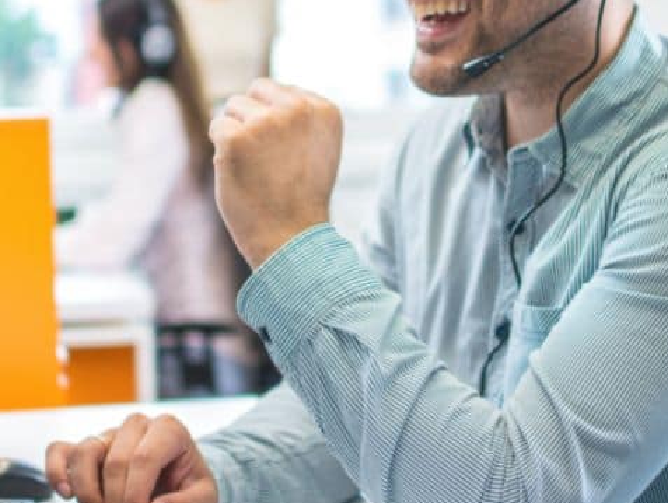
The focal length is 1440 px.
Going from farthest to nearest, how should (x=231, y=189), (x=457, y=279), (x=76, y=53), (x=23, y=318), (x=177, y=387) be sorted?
(x=76, y=53), (x=177, y=387), (x=23, y=318), (x=457, y=279), (x=231, y=189)

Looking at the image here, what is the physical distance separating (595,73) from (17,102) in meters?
3.60

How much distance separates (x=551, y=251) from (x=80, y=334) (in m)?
1.83

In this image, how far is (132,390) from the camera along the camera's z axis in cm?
270

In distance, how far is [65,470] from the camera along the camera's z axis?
1014 millimetres

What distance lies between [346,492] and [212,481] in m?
0.15

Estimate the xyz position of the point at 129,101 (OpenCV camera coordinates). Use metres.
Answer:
(-0.55, -0.40, 3.82)

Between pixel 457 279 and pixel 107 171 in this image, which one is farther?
pixel 107 171

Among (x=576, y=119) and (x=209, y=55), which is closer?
(x=576, y=119)

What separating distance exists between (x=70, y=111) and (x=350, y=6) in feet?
3.28

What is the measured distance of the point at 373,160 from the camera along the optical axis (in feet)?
15.4

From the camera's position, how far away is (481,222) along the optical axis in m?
1.23

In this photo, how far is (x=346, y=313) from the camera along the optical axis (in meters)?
0.93

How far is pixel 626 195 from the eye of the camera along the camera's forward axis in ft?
3.35

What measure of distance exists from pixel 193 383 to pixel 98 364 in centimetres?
109

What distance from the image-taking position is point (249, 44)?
13.4ft

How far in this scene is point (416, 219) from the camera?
1.31m

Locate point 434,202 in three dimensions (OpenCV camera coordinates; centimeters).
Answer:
(9, -4, 129)

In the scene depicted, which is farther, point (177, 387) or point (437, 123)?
point (177, 387)

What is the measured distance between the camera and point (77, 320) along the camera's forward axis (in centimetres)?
292

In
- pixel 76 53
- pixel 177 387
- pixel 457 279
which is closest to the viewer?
pixel 457 279

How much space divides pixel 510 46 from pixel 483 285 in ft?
0.66

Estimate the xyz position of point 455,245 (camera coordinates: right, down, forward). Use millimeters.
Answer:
(105, -5, 1244)
